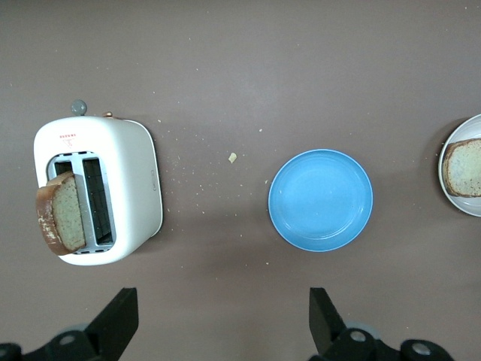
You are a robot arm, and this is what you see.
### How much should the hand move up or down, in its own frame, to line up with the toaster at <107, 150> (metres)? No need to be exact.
It's 0.09 metres up in the gripper's frame.

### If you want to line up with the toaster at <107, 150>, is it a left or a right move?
Going by the photo, left.

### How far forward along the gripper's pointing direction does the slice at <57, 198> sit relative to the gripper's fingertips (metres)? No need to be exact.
Something like 0.21 metres.

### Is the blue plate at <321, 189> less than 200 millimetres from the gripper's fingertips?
no

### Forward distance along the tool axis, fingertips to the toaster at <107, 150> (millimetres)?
255 millimetres from the fingertips.

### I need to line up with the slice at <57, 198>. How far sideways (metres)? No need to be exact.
Just about 0.23 metres to the left.

